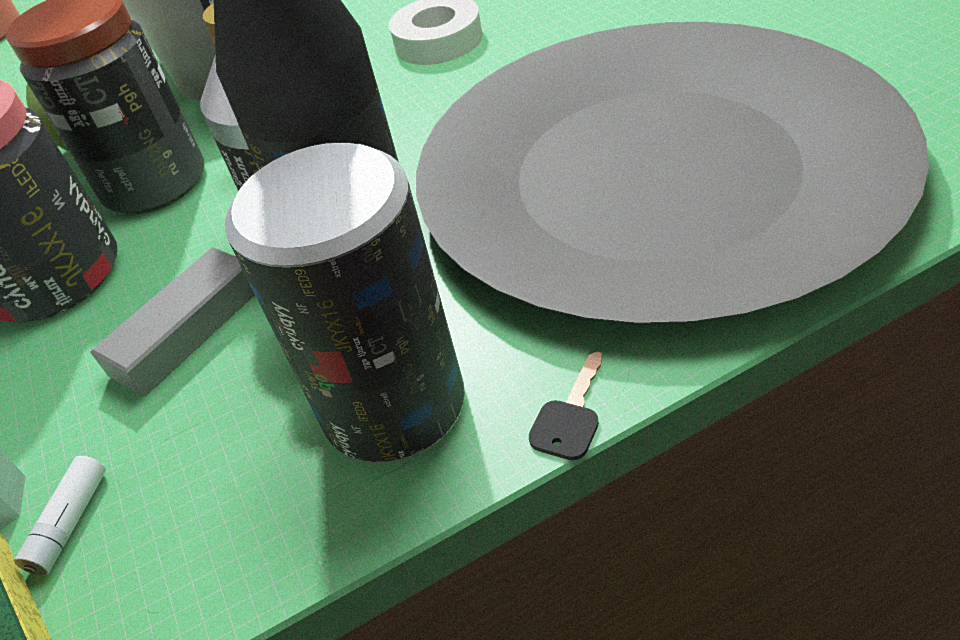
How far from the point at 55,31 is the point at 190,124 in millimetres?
146

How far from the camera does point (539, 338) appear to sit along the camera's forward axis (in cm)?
39.2

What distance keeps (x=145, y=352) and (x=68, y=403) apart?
5.3 centimetres

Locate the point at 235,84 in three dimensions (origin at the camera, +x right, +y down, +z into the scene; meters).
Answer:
(-0.093, -0.089, 0.317)

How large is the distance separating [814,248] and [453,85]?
277mm

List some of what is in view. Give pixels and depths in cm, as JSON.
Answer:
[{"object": "key", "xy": [568, 419], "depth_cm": 35.3}, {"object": "block", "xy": [174, 322], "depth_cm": 40.9}]

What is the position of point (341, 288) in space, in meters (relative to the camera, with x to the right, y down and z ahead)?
(-0.046, -0.011, 0.280)

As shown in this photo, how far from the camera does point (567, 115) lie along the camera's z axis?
50.8 cm

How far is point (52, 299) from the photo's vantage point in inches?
17.67

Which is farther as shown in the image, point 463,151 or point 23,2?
point 23,2

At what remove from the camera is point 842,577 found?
1243 mm

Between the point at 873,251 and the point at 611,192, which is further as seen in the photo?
the point at 611,192

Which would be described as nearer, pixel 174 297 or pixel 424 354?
pixel 424 354

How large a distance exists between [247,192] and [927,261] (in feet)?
0.994

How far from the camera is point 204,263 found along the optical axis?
0.438 m

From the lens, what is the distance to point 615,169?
1.523 feet

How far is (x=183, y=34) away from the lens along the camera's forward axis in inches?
22.00

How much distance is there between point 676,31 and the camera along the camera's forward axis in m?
0.528
